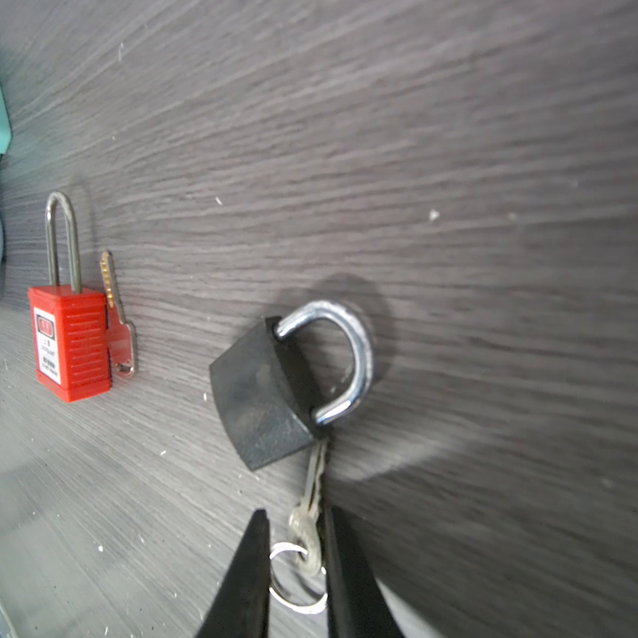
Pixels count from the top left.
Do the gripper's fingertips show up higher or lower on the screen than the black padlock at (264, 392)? lower
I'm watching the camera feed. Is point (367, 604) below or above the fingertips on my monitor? below
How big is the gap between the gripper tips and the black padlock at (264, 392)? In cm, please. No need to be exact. 3 centimetres
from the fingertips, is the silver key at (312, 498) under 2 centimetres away yes
